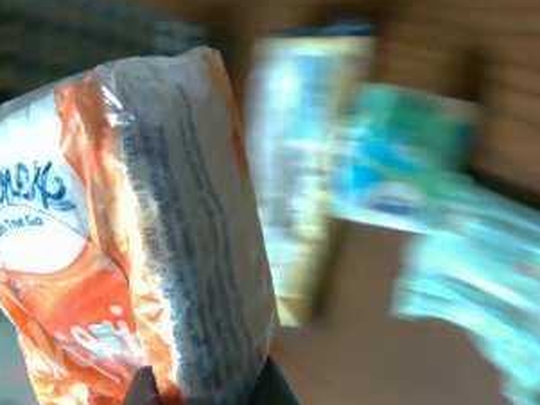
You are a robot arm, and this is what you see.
What's the spatial distance between the surface at 47,58 and the surface at 449,260?
[A] 41.2 centimetres
[B] 81.5 centimetres
[A]
Please report the distance between the lens and the surface at 196,310.
[A] 2.9 centimetres
[B] 4.8 centimetres
[C] 7.8 centimetres
[C]
Judge whether the surface at 505,110 lies more than 10 centimetres away from the camera.
[A] Yes
[B] No
[A]
Work out whether the surface at 261,352 or the surface at 517,112 is the more distant one.
[A] the surface at 517,112
[B] the surface at 261,352
[A]
Which is the closer of the two, the surface at 295,94 or the surface at 47,58?
[A] the surface at 295,94
[B] the surface at 47,58
[A]
